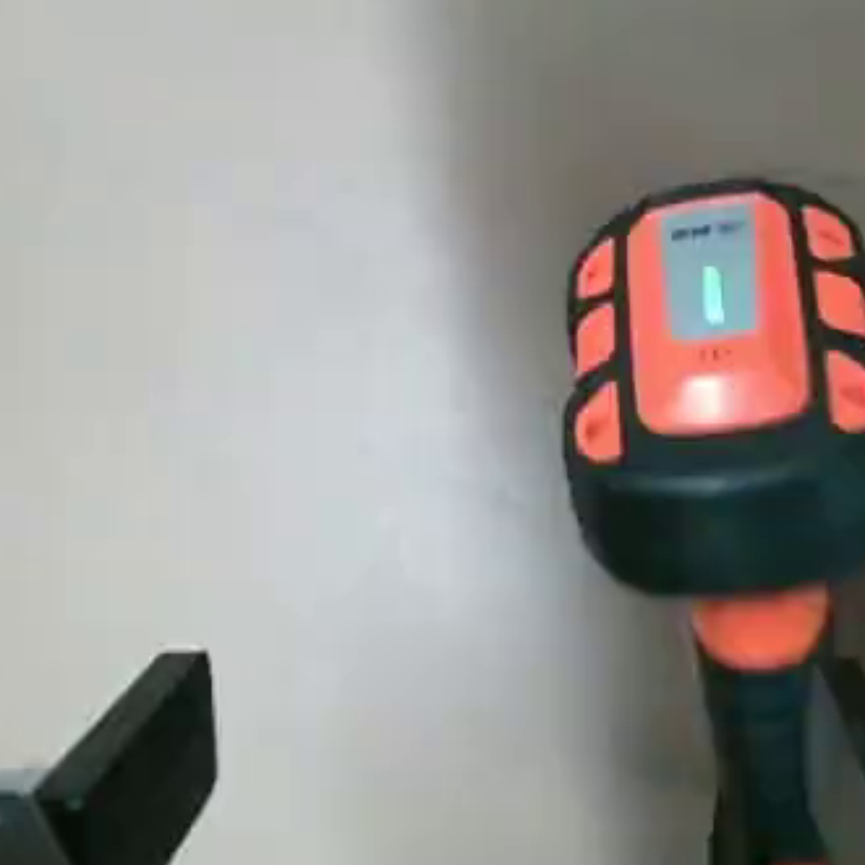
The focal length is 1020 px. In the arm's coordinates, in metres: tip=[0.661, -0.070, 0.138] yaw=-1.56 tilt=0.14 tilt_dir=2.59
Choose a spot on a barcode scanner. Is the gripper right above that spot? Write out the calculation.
Barcode scanner: pixel (733, 385)
Where the gripper would land: (586, 404)
Offset right in the image ≈ 0.034 m
Offset up in the image ≈ 0.033 m
Image right, in the arm's axes = (cos(yaw), sin(yaw)) = (cos(-1.56), sin(-1.56)) = (0.011, -1.000)
Image up, in the arm's axes = (-sin(yaw), cos(yaw)) = (1.000, 0.011)
Move = offset right × image right + offset up × image up = 0.034 × (0.011, -1.000) + 0.033 × (1.000, 0.011) = (0.033, -0.034) m
New position = tip + move = (0.661, -0.070) + (0.033, -0.034) = (0.694, -0.104) m
Distance to move = √(0.033² + (-0.034)²) = 0.047 m
Lined up (within 0.02 m)? 0.047 ≥ 0.02, so no
